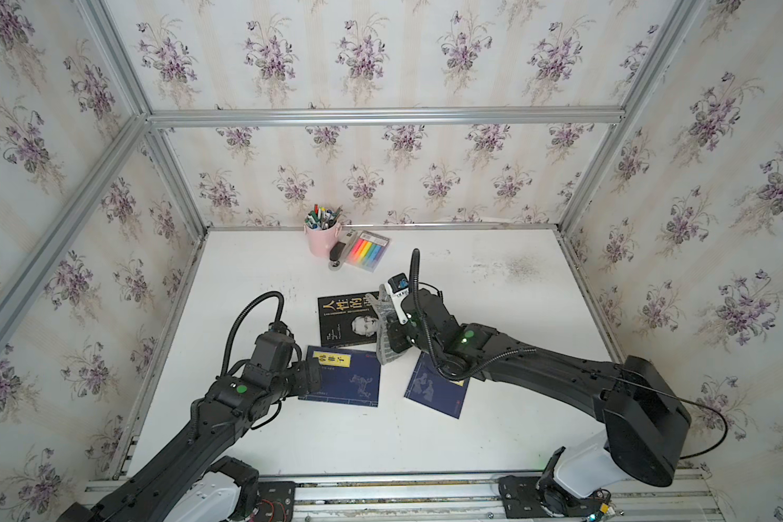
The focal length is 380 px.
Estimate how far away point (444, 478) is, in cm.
78.2
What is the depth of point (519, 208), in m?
1.252
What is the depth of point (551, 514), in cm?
73.0
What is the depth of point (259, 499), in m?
0.747
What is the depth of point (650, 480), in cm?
45.7
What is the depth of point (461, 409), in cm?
86.4
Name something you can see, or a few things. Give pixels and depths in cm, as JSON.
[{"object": "black portrait book", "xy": [344, 319], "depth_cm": 100.8}, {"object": "grey striped cleaning cloth", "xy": [380, 304], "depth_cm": 83.6}, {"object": "colourful sticky notes pack", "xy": [366, 253], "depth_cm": 115.8}, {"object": "pens in cup", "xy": [322, 218], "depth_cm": 112.4}, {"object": "black clip near cup", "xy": [336, 251], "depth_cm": 111.8}, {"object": "aluminium mounting rail", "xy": [375, 502], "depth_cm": 76.3}]
